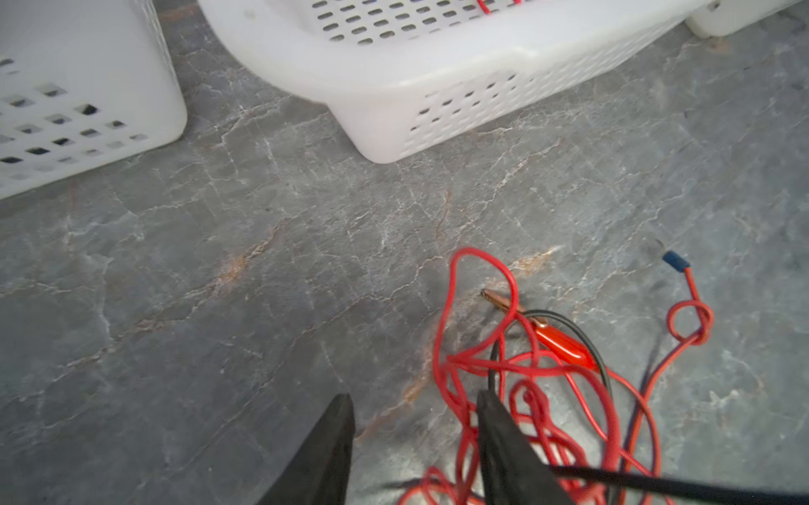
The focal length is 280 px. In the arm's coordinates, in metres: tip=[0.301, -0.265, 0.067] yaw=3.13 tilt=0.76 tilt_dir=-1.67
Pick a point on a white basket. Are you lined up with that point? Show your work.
White basket: at (91, 97)
Going straight down, the gripper lands at: (398, 387)
Error right in the picture ≈ -0.121 m
Error up in the picture ≈ 0.105 m
Picture right, in the arm's axes = (cos(yaw), sin(yaw)) = (cos(3.13), sin(3.13)) = (-1.000, 0.012)
Picture up, in the arm's axes = (-sin(yaw), cos(yaw)) = (-0.012, -1.000)
Move = error right · picture right + error up · picture up = -0.121 · (-1.000, 0.012) + 0.105 · (-0.012, -1.000) = (0.120, -0.106) m
New position = tip + move = (0.301, -0.265) + (0.120, -0.106) = (0.421, -0.371) m
Length of the move = √(0.120² + (-0.106)²) = 0.160 m
Lined up (within 0.02 m)? 0.160 ≥ 0.02, so no
